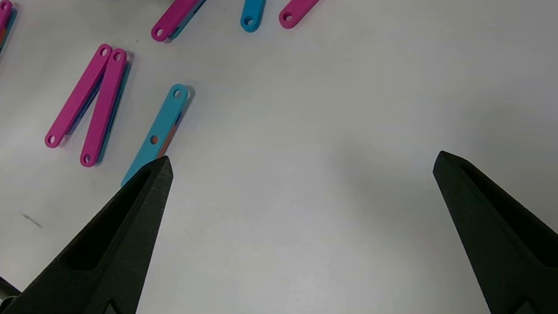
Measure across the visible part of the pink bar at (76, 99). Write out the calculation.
Physical size ~ 13.1 cm
Opposite edges: (49, 146), (109, 46)
Apparent size = sqrt((109 - 49)**2 + (146 - 46)**2) = 117 px
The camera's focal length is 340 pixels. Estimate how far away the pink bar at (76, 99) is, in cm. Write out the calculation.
Depth = focal length * physical size / apparent size = 340 * 13.1 / 117 = 38.1 cm
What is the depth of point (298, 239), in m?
0.289
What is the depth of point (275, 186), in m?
0.302
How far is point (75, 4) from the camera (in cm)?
40.6
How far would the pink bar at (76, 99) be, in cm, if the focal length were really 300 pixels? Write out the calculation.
Depth = focal length * physical size / apparent size = 300 * 13.1 / 117 = 33.6 cm
